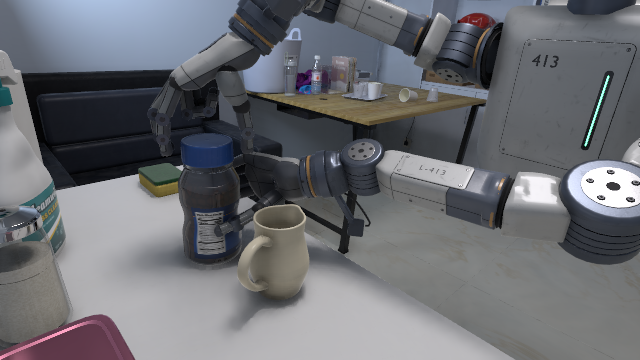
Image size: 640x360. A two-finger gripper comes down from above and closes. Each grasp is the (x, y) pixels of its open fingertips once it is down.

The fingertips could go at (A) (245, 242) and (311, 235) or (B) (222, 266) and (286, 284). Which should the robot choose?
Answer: A

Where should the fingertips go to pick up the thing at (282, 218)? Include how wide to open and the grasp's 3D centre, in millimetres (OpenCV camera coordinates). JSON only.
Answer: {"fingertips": [[248, 238], [309, 244]], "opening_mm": 74, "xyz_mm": [-49, 73, 442]}

